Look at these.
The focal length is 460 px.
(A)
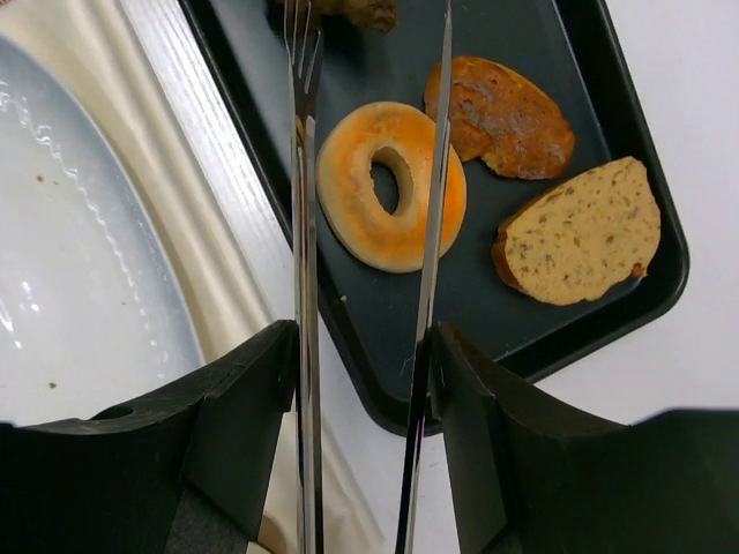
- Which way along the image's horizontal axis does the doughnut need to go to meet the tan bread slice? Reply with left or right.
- right
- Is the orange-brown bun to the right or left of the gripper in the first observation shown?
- right
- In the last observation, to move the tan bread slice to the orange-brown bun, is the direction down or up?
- up
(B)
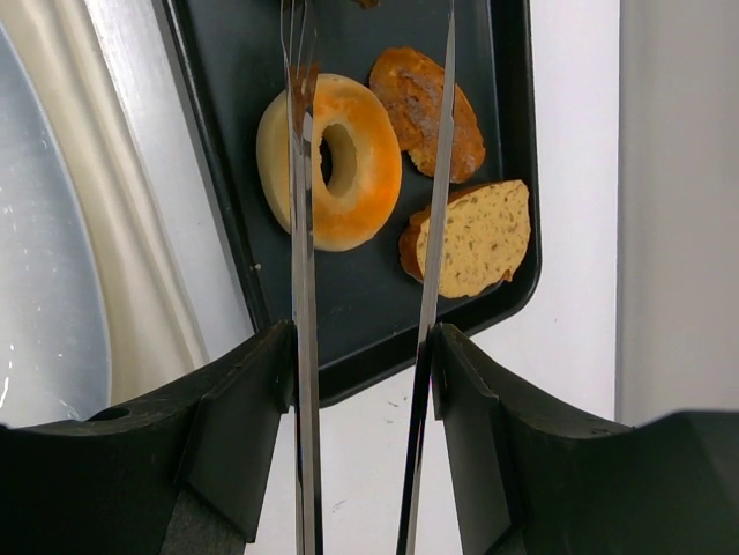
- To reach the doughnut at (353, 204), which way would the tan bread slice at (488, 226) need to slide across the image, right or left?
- left
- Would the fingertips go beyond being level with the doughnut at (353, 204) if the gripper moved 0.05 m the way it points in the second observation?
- no
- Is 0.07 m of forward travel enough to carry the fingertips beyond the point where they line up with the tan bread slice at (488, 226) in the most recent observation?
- no
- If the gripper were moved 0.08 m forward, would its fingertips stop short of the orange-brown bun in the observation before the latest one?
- yes
